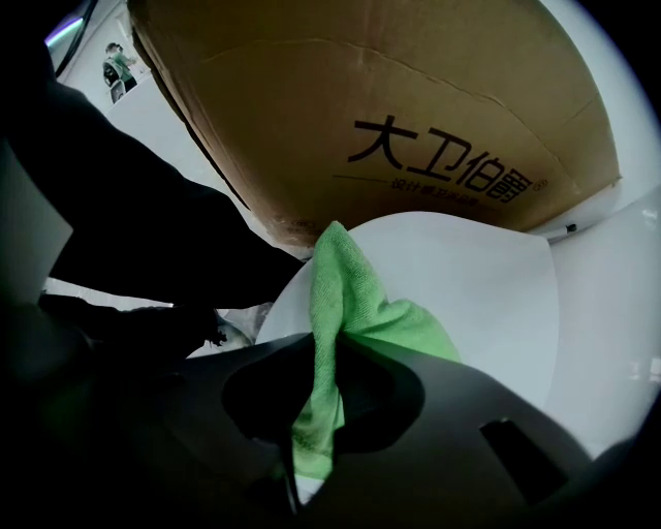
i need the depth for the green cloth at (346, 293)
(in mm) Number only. 112
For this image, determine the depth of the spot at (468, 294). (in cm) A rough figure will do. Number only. 13
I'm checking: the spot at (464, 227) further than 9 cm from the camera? Yes
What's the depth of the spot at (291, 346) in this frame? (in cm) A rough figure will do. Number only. 8
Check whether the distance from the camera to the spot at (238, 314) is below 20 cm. No
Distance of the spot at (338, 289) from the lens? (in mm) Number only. 110
